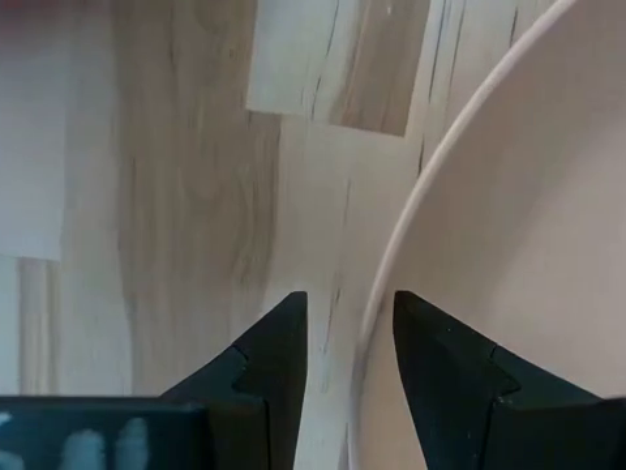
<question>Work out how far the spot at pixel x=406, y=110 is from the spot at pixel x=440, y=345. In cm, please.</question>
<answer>approx. 7 cm</answer>
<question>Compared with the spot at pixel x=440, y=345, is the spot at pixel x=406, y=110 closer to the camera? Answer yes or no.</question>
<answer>no</answer>
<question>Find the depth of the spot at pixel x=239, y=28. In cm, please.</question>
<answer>approx. 11 cm</answer>
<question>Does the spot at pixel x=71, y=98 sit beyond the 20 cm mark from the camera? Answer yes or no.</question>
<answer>no</answer>
